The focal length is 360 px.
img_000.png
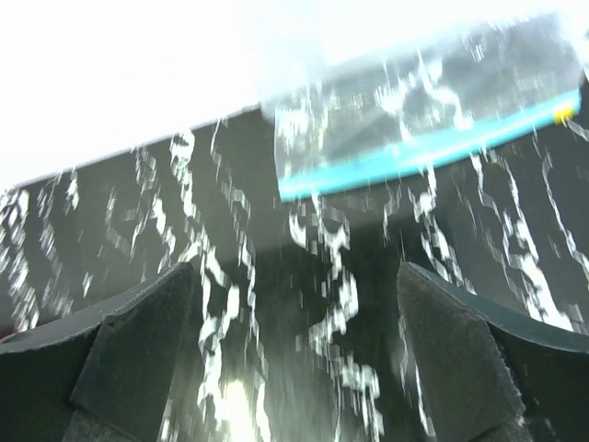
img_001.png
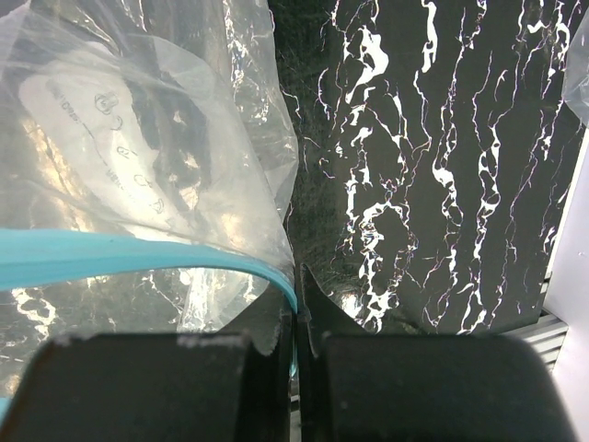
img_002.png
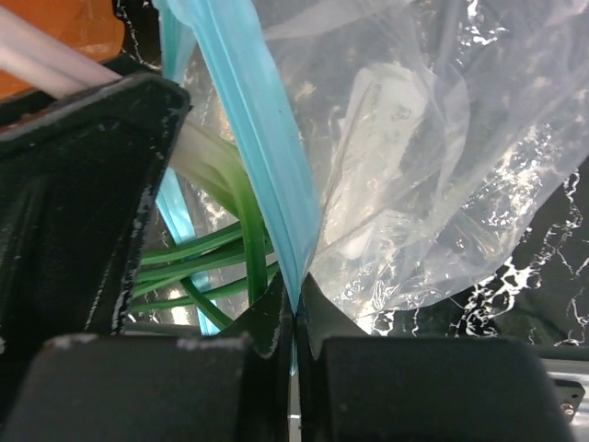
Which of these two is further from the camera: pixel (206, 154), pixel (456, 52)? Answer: pixel (456, 52)
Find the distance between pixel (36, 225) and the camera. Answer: 72 millimeters
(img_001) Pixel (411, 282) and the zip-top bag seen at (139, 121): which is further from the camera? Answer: pixel (411, 282)
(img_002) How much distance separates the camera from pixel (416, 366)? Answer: 32 millimeters
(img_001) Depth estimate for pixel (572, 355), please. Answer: 543 millimeters
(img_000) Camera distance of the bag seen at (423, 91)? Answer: 333 millimeters
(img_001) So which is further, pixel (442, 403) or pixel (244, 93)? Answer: pixel (244, 93)
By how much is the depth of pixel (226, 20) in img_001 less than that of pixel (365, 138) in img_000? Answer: 82 millimeters
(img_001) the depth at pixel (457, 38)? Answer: 306 millimeters
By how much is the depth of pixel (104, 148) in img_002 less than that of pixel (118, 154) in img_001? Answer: 188 millimeters
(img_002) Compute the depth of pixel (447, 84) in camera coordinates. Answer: 301 millimeters
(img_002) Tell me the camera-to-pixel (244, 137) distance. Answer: 102 millimeters
